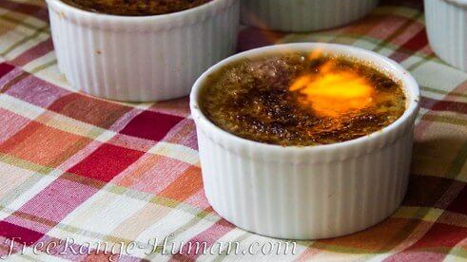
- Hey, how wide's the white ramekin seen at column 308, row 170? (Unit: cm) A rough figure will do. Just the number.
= 8
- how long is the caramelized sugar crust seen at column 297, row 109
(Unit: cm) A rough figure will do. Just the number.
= 8
